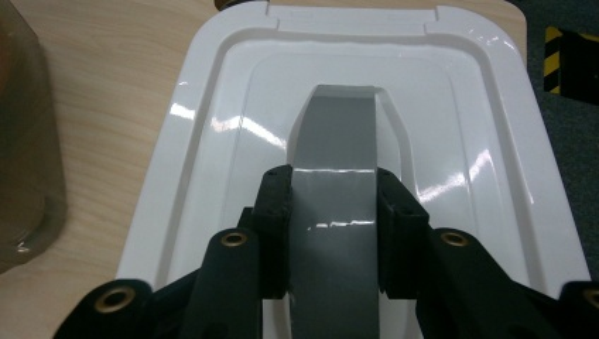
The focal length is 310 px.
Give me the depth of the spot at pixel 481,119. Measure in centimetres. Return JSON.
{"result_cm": 14.6}

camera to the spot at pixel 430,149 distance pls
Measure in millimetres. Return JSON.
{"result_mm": 138}

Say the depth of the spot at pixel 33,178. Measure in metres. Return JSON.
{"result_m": 0.188}

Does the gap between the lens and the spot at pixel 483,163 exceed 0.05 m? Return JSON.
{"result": true}

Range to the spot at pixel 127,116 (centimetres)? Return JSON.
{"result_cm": 22.0}

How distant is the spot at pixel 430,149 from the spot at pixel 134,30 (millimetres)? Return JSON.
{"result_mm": 255}

